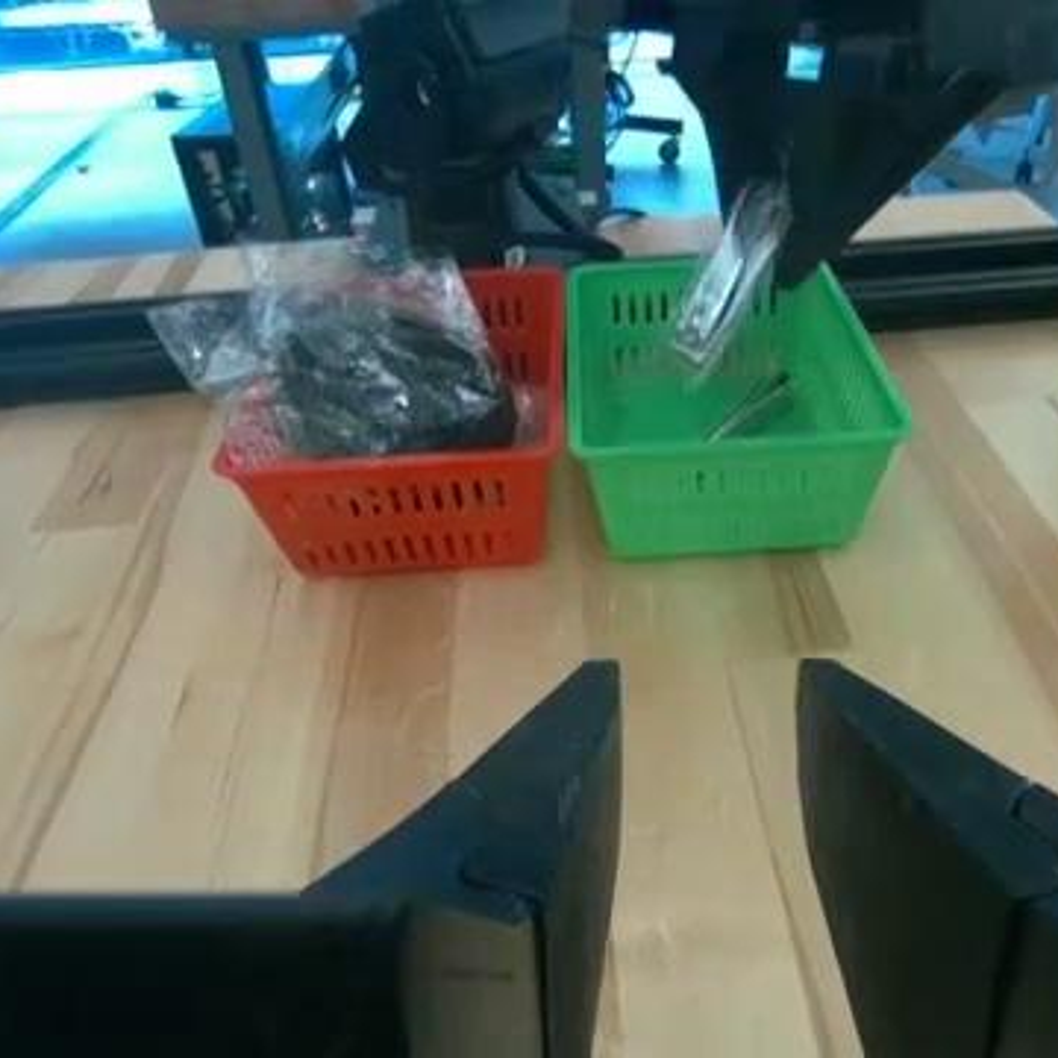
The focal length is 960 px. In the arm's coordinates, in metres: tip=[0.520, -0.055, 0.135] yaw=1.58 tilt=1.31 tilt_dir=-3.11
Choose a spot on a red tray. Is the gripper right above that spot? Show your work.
Red tray: at (398, 486)
Where the gripper would land: below the picture
Offset right in the picture ≈ -0.094 m
Offset up in the picture ≈ 0.188 m
Picture right, in the arm's axes = (cos(yaw), sin(yaw)) = (cos(1.58), sin(1.58)) = (-0.009, 1.000)
Picture up, in the arm's axes = (-sin(yaw), cos(yaw)) = (-1.000, -0.009)
Move = offset right · picture right + offset up · picture up = -0.094 · (-0.009, 1.000) + 0.188 · (-1.000, -0.009) = (-0.187, -0.096) m
Target = tip + move = (0.520, -0.055) + (-0.187, -0.096) = (0.333, -0.151) m
Length of the move = √((-0.187)² + (-0.096)²) = 0.210 m
Lined up (within 0.02 m)? 0.210 ≥ 0.02, so no
